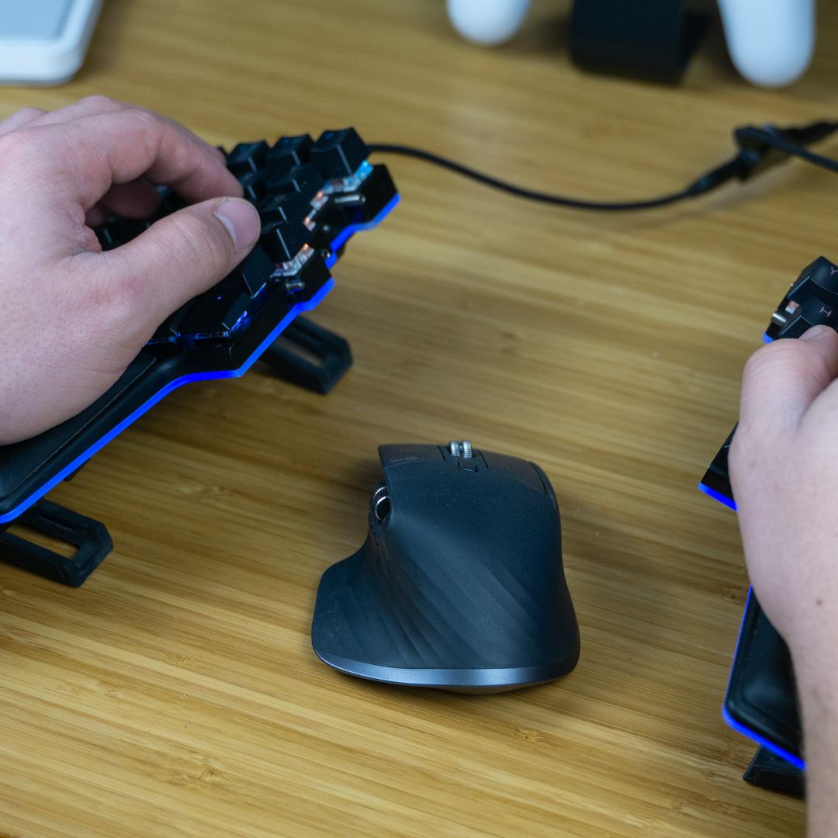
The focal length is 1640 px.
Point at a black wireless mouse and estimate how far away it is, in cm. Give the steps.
Location: (452, 576)
Edge pixels: (360, 674), (545, 477)
Size in pixels = √((545 - 360)² + (674 - 477)²) = 270 px
Physical size ≈ 9.5 cm
Distance from the camera = focal length × physical size / size in pixels = 1640 × 9.5 / 270 = 57.7 cm
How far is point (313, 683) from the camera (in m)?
0.580
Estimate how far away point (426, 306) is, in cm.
73.1
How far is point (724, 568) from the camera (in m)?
0.630
